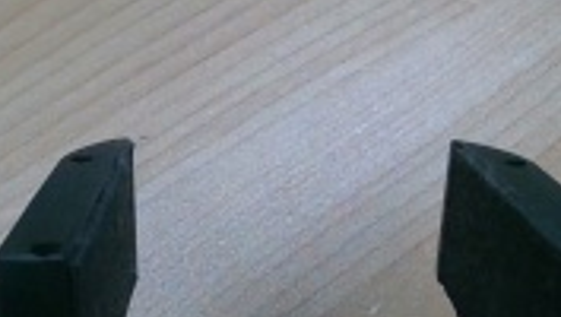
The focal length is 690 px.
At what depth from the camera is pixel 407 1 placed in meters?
0.177

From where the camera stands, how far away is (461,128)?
0.518 feet

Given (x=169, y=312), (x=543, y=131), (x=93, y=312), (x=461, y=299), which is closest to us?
(x=93, y=312)

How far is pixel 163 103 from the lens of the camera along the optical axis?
6.27 inches

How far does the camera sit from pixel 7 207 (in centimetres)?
14.5

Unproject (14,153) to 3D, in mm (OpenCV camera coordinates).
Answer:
(-60, -1, 151)

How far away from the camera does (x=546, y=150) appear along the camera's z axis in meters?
0.155

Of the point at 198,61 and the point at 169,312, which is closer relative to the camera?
the point at 169,312

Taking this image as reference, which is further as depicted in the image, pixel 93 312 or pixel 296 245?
pixel 296 245

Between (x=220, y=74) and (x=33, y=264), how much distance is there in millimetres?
100

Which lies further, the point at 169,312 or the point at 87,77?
the point at 87,77

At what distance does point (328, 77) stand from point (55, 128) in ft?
0.212

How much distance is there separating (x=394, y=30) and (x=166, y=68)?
0.057m

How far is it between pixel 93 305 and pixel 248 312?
0.061 meters

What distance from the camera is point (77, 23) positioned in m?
0.171

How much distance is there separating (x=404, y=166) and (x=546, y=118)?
0.035m

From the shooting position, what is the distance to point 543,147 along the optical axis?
0.511 feet

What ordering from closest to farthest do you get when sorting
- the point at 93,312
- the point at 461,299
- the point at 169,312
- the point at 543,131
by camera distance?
the point at 93,312 < the point at 461,299 < the point at 169,312 < the point at 543,131

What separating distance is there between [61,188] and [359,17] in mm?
108

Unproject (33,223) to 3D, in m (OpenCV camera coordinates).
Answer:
(-0.029, 0.007, 0.077)

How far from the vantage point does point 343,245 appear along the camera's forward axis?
142 millimetres

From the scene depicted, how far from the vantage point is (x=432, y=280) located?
0.139 m

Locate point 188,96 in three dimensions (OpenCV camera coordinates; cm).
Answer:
(-2.2, -1.5, 16.1)
